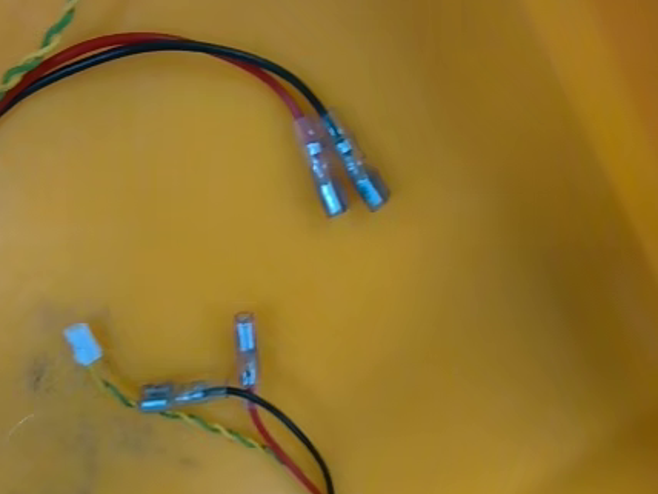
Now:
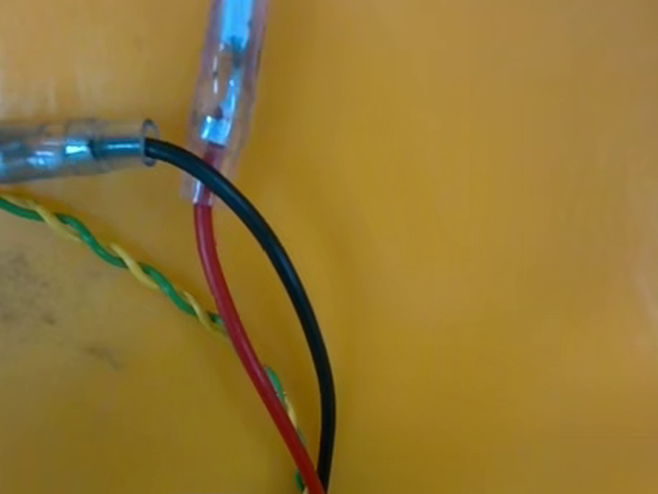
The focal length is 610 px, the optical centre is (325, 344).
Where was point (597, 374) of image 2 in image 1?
[430, 439]
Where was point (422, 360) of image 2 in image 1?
[341, 444]
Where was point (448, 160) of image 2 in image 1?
[336, 359]
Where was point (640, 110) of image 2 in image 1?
[419, 326]
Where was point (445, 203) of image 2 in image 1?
[338, 376]
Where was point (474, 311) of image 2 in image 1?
[362, 419]
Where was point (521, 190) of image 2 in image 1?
[372, 365]
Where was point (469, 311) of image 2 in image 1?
[359, 419]
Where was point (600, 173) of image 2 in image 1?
[407, 353]
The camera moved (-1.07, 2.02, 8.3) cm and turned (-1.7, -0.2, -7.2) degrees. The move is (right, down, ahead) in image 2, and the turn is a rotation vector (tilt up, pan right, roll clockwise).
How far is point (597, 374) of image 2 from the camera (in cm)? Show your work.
Same point in image 1: (430, 439)
Lens distortion: small
Corrected for the turn = (430, 439) rotated by (1.7, 0.2, 7.2) degrees = (420, 433)
Parallax in x = 420 − 597 = -177 px
Pixels from centre = 420 − 325 = 95 px
Depth = (focal length × move right − pixels from centre × move ahead) / parallax = (610 × (-1.07) − 95 × 8.3) / (-177) = (-652.7 − 788.5) / (-177) = -1441.2 / (-177) = 8.1 cm
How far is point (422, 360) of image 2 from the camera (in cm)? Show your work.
Same point in image 1: (341, 444)
Lens distortion: small
Corrected for the turn = (341, 444) rotated by (1.7, 0.2, 7.2) degrees = (332, 427)
Parallax in x = 332 − 422 = -90 px
Pixels from centre = 332 − 325 = 7 px
Depth = (focal length × move right − pixels from centre × move ahead) / parallax = (610 × (-1.07) − 7 × 8.3) / (-90) = (-652.7 − 58.1) / (-90) = -710.8 / (-90) = 7.9 cm
